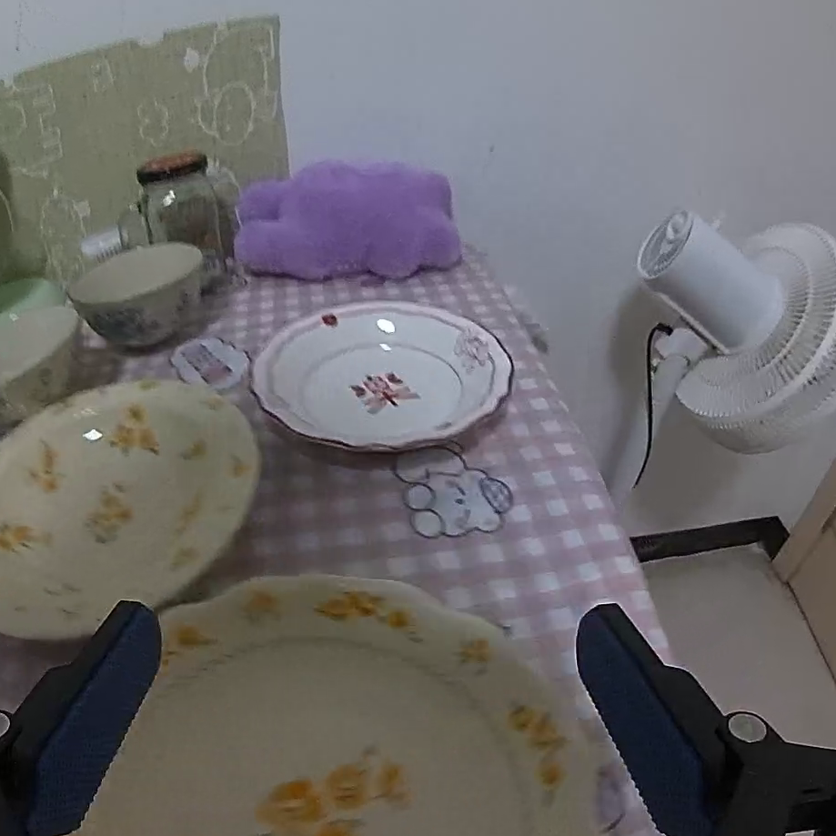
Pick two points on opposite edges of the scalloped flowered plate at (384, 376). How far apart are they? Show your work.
True span ≈ 17.5 cm
Opposite edges: (251, 376), (511, 376)
Span in the image = 511 - 251 = 260 px
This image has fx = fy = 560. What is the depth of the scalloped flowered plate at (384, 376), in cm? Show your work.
Distance = focal length · true span / span in the image = 560 · 17.5 / 260 = 37.7 cm
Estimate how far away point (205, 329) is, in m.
0.50
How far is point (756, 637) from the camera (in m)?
0.95
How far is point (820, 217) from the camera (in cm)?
60.8
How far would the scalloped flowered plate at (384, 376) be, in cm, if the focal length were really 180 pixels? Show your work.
Distance = focal length · true span / span in the image = 180 · 17.5 / 260 = 12.1 cm
